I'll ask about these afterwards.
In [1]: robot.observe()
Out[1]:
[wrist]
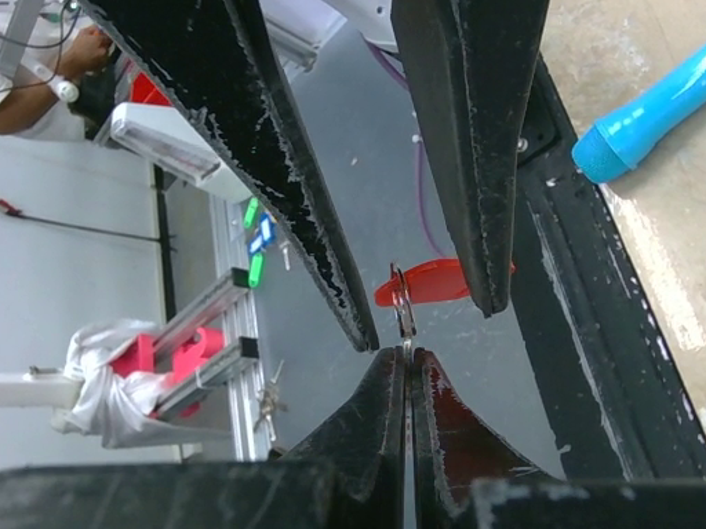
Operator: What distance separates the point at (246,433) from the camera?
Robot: 0.815 m
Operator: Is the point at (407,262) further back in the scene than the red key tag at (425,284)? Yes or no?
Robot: yes
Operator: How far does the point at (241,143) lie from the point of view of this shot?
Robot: 0.090 m
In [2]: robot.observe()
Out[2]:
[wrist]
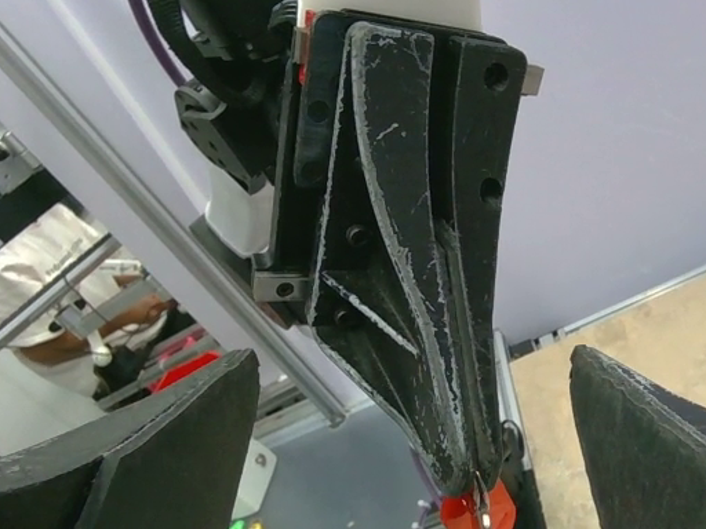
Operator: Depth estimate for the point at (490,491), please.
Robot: 0.148 m
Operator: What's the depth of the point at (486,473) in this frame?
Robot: 0.145 m
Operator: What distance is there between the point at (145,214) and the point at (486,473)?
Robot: 0.729 m
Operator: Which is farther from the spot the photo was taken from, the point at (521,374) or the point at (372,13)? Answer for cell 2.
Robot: the point at (521,374)
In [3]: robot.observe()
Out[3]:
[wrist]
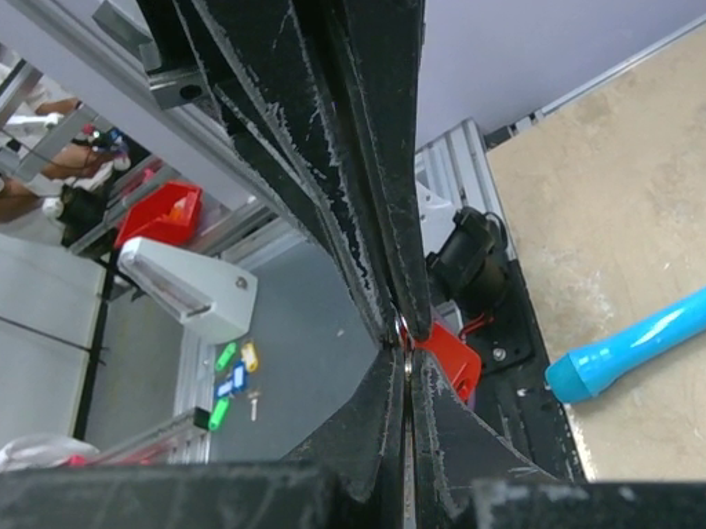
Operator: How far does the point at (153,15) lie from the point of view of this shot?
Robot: 0.158 m
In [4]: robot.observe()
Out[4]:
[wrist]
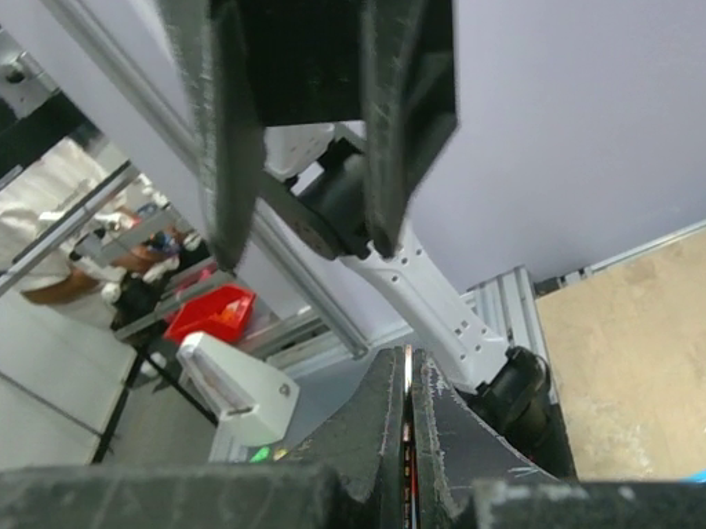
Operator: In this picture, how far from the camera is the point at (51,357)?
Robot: 2.911 m
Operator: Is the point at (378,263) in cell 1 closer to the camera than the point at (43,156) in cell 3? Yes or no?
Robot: yes
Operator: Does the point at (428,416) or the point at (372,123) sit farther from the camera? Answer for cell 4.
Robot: the point at (372,123)
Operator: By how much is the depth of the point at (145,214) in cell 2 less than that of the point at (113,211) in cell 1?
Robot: 2.222 m
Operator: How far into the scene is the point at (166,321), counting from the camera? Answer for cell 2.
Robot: 1.797 m
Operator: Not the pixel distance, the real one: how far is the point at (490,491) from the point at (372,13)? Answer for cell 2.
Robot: 0.135 m
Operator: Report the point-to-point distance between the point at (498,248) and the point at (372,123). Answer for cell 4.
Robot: 0.775 m
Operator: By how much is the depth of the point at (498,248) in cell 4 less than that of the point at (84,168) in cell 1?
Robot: 2.158 m
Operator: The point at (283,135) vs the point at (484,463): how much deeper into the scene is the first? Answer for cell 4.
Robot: 0.386 m
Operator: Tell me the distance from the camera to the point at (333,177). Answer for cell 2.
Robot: 0.178 m
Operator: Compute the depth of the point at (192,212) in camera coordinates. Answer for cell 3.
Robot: 1.312 m
